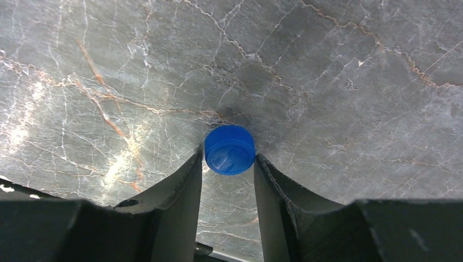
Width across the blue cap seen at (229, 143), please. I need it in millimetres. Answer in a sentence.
The width of the blue cap seen at (229, 143) is 27 millimetres.
